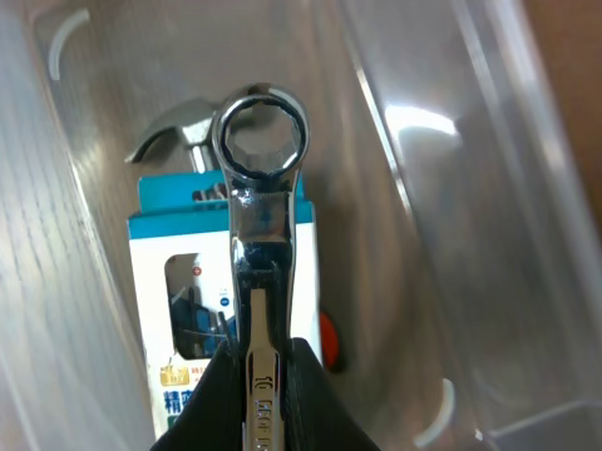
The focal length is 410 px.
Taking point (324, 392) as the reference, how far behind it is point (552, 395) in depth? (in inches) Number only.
6.4
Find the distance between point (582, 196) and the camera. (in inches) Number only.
9.2
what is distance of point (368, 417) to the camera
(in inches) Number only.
8.7
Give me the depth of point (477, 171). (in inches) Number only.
8.9
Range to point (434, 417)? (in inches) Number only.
8.9
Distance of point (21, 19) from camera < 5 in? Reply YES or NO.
NO
